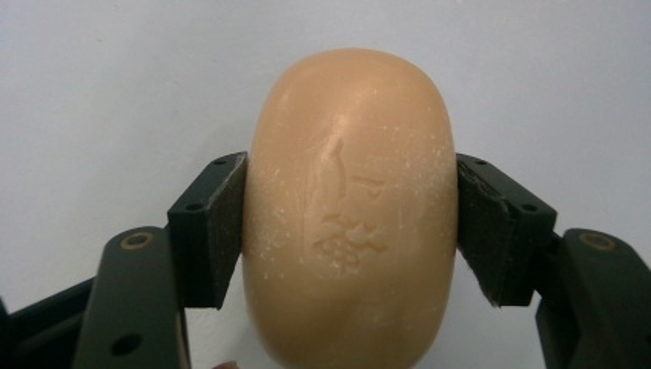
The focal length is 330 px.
Relative to the camera, the point at column 264, row 312 sits at a depth of 9 centimeters.
The point at column 29, row 189 sits 14 centimeters from the camera.
In the real scene, the point at column 29, row 189 and the point at column 203, row 214 are separated by 12 centimeters, point to point.
Measured in 3D, the distance from the point at column 370, row 228 to the point at column 198, row 262 is 4 centimeters.
The point at column 363, row 185 and the point at column 264, row 312 sit about 4 centimeters from each other.
In this image, the depth of the point at column 198, row 262 is roughly 8 centimeters.
The point at column 370, row 228 appears at a camera distance of 8 centimeters.
Relative to the camera, the point at column 363, row 185 sits at a depth of 8 centimeters.
